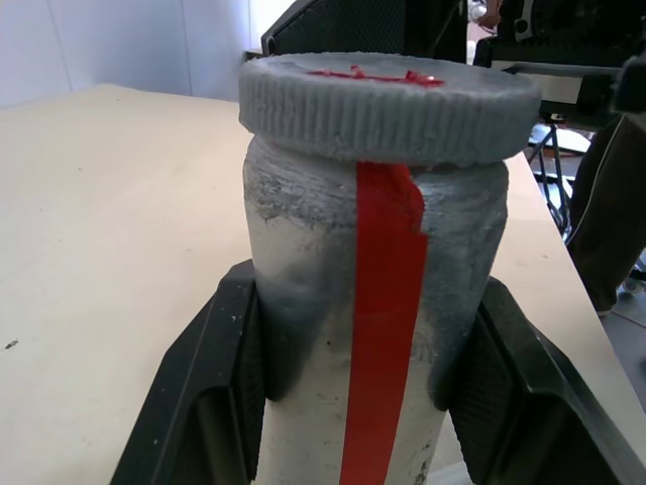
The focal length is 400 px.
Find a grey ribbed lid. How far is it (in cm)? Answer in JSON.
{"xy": [293, 101], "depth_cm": 5.5}
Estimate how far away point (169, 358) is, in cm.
6.2
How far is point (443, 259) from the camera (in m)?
0.059
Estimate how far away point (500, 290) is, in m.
0.075
